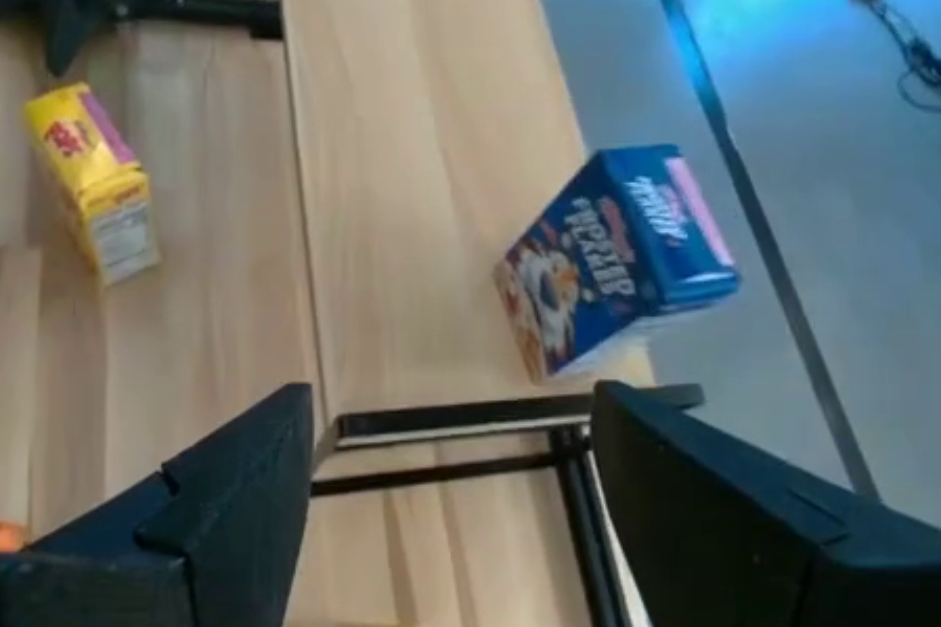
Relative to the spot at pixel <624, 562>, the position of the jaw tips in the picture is higher.
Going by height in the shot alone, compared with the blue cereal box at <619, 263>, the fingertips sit lower.
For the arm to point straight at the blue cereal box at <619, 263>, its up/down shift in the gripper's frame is 37 mm down.
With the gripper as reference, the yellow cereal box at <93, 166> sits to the left.
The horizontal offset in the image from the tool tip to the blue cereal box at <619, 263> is 86 mm right.
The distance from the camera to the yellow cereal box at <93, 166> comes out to 381 mm.
